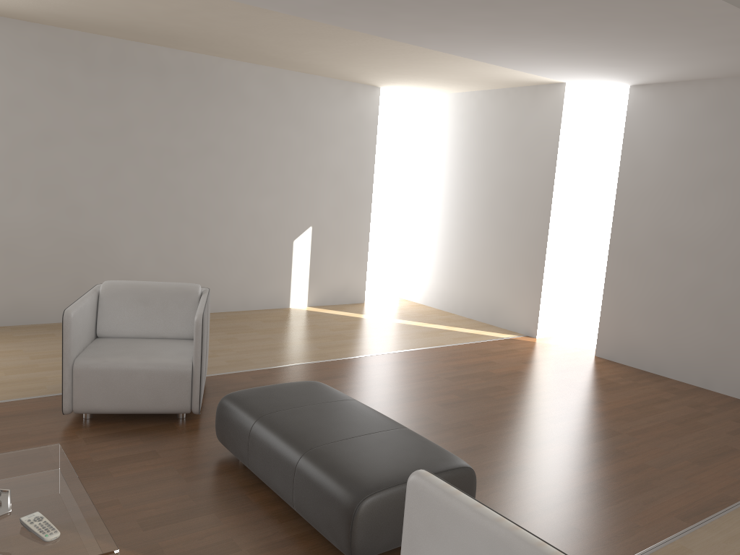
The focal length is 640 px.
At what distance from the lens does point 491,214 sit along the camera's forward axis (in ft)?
23.4

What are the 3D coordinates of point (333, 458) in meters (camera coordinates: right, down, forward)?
(-0.15, 0.75, 2.66)

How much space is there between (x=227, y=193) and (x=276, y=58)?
144cm

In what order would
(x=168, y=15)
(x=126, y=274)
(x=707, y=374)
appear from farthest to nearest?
(x=126, y=274) → (x=707, y=374) → (x=168, y=15)

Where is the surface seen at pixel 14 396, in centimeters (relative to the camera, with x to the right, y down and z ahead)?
(-222, 74, 400)

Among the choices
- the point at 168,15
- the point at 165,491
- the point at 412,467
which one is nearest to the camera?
the point at 412,467

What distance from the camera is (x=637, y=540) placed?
9.36 ft

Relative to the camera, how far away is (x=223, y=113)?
647 cm

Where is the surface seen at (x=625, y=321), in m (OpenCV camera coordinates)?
(2.34, 0.41, 5.87)

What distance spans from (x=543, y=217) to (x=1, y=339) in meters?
5.09

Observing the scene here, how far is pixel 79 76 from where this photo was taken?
18.5 ft

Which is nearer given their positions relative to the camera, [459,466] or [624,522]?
[459,466]

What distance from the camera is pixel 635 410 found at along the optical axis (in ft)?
15.1

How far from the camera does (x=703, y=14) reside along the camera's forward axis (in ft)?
11.3

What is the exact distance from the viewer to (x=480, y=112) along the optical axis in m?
7.23

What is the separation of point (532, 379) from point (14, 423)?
367 cm

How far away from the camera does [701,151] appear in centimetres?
527

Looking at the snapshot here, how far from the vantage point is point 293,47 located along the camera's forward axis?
18.3ft

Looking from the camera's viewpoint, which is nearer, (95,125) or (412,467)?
(412,467)

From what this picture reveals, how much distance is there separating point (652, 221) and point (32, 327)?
5.52 m

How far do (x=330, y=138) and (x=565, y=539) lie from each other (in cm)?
538

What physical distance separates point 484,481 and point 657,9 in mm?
2668

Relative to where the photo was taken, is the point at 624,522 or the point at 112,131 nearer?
the point at 624,522
